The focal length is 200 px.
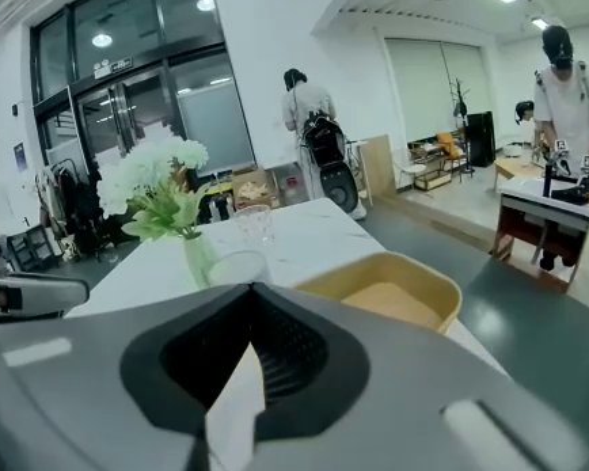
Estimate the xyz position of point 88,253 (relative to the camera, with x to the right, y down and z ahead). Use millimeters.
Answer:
(-3127, 486, 2314)

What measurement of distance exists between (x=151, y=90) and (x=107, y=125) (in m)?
0.870

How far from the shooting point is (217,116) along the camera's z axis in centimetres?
239.5

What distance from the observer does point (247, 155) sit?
107.65 inches

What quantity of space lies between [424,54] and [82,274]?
648.0 cm

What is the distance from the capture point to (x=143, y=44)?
1.593 metres

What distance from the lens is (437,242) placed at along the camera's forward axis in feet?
5.640

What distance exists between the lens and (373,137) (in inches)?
109.94

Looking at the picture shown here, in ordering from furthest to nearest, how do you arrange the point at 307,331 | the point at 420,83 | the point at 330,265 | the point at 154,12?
the point at 420,83, the point at 154,12, the point at 330,265, the point at 307,331

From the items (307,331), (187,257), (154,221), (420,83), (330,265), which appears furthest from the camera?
(420,83)

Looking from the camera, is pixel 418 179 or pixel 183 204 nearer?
pixel 183 204

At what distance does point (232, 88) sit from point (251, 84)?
361mm

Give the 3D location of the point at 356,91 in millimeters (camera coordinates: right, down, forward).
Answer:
(970, -1967, 2466)

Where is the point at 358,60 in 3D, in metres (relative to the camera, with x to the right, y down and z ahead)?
(1.065, -2.421, 2.289)

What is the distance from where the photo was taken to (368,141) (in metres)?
2.710

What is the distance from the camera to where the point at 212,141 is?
99.41 inches

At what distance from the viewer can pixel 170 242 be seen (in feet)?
1.992

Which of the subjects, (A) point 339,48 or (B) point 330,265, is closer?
(B) point 330,265

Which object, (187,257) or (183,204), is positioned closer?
(183,204)

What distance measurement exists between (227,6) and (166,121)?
1.877 m

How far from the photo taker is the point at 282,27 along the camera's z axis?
1854 millimetres

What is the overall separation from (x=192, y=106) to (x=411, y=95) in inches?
140.59

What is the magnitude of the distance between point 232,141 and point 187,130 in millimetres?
680
